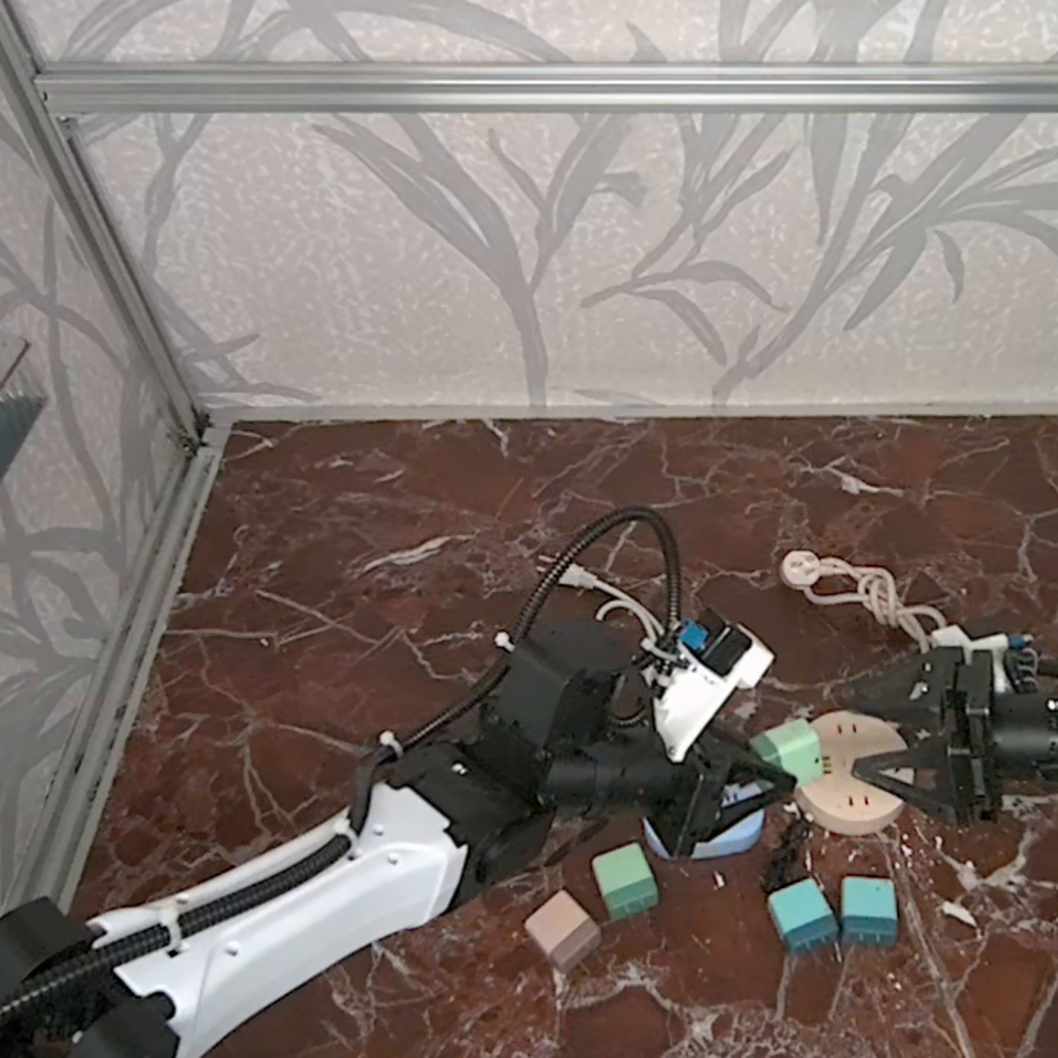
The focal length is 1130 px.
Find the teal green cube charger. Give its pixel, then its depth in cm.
(867, 901), 87.8 cm
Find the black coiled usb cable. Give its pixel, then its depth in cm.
(791, 863), 90.7 cm
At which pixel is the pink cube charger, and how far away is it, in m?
(560, 925), 0.859 m
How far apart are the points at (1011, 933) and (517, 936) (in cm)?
38.6
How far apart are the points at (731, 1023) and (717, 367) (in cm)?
67.6
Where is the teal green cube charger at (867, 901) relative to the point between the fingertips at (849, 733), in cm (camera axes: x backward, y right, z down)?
-9.6, 2.9, 15.0
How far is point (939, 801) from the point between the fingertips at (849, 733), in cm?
7.5
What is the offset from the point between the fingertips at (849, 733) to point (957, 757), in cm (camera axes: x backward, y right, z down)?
5.4, 6.2, 0.5
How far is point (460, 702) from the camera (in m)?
0.67
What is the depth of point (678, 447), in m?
1.22
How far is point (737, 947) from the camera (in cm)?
87.3
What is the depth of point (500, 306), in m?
1.18
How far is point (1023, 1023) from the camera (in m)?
0.84
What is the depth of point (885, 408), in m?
1.26
